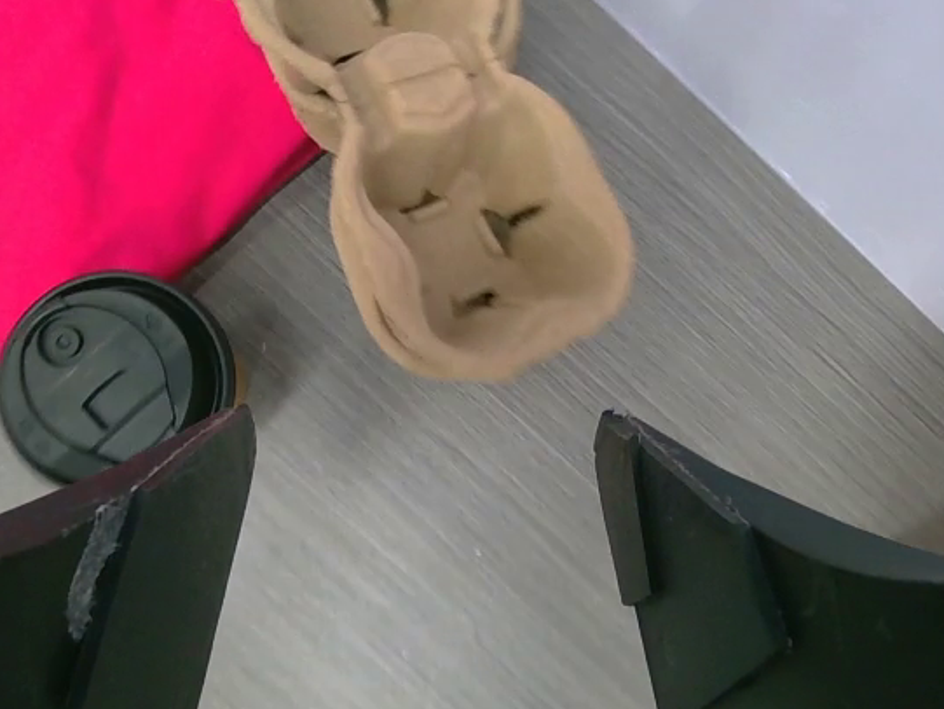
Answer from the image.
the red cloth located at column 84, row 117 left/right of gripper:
Left.
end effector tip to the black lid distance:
15 centimetres.
